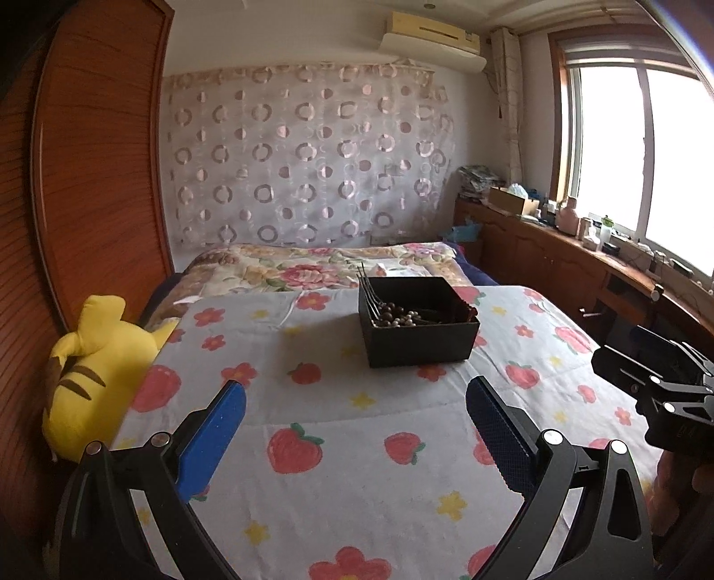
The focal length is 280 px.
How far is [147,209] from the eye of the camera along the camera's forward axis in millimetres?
840

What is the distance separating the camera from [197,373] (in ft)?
0.905

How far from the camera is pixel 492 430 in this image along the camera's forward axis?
82 mm

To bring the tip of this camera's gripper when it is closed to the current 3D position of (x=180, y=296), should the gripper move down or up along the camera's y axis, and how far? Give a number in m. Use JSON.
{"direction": "up", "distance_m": 0.059}

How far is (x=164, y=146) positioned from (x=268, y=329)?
82.54 inches

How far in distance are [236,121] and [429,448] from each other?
2.143 metres

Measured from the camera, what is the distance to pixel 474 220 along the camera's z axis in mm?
1930

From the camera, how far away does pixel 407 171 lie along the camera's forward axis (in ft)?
6.348

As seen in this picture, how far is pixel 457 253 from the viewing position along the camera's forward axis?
1.405 metres

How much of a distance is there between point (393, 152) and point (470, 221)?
2.589 feet

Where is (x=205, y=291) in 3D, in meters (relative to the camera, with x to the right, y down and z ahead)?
(-0.560, -0.047, 0.913)

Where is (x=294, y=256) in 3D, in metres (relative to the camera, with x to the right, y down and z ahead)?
(-0.311, -0.234, 1.336)

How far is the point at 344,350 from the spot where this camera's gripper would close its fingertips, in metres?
0.200

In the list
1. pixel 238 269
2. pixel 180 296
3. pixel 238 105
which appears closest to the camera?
pixel 180 296

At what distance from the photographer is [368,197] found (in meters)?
2.009

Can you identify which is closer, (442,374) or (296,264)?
(442,374)

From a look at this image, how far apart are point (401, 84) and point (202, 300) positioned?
6.926ft

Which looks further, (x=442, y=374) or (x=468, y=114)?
(x=468, y=114)

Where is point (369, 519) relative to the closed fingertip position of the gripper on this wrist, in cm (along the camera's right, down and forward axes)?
(1.0, 12.2, 2.4)

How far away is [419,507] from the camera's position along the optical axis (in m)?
0.162

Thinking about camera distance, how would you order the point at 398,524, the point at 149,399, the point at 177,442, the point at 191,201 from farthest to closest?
the point at 191,201 > the point at 149,399 > the point at 398,524 > the point at 177,442

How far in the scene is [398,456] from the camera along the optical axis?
8.09 inches

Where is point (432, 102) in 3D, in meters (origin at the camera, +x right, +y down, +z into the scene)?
(0.595, -1.583, 1.675)

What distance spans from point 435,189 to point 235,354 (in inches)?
84.26

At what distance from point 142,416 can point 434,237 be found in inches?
89.79

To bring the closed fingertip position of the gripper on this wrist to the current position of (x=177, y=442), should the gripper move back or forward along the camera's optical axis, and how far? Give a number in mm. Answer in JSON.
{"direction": "back", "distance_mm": 69}
